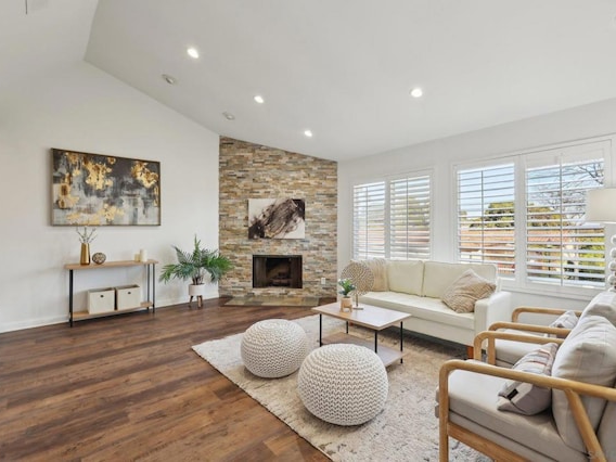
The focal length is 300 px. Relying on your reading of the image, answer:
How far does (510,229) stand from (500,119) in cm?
134

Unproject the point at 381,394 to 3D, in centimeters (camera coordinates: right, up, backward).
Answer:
(50, -110, -201)

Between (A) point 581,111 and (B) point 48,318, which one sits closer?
(A) point 581,111

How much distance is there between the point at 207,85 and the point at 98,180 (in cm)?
219

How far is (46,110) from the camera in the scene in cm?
427

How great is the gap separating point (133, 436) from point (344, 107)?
3884mm

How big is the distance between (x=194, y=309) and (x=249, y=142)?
3196mm

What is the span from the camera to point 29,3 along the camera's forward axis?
283 cm

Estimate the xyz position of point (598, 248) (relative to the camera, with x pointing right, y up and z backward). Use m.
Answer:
(2.95, -0.18, -2.91)

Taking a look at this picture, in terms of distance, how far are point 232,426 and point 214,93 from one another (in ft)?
13.6

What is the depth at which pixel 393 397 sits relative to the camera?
2316 mm

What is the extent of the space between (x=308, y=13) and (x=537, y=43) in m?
1.95

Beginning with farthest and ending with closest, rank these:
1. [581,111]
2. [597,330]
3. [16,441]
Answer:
1. [581,111]
2. [16,441]
3. [597,330]

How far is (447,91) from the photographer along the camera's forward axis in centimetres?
319

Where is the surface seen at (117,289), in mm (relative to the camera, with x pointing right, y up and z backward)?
(-2799, -857, -4585)

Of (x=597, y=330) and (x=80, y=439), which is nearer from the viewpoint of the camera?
(x=597, y=330)

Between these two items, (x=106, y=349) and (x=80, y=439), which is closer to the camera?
(x=80, y=439)

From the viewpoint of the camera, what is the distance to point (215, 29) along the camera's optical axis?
3211 mm

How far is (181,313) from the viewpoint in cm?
473

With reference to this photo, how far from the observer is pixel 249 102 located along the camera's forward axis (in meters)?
4.35

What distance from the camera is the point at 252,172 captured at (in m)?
5.89

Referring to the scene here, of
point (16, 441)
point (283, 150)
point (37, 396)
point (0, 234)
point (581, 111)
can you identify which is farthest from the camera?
point (283, 150)

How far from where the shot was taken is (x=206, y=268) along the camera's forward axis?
5.26 metres
